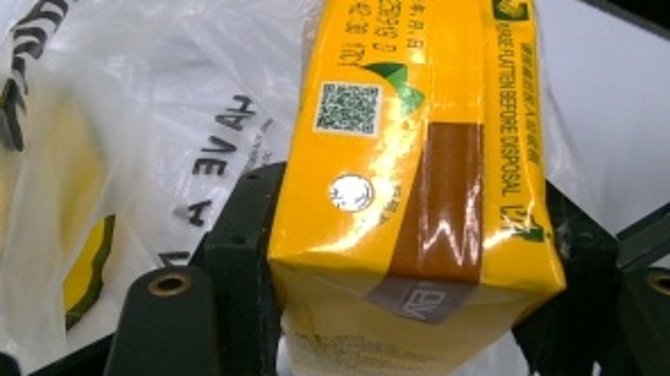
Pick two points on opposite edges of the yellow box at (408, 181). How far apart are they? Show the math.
Physical size: about 4.0 cm
Edges: (288, 164), (541, 200)
Size in pixels = sqrt((541 - 288)^2 + (200 - 164)^2) = 256 px
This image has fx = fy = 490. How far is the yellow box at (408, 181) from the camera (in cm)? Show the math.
Distance = focal length * physical size / size in pixels = 490 * 4.0 / 256 = 7.7 cm
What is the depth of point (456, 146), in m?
0.080
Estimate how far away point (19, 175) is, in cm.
15.5
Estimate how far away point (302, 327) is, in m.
0.095
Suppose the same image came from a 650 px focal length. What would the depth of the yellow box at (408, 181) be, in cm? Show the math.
Distance = focal length * physical size / size in pixels = 650 * 4.0 / 256 = 10.2 cm
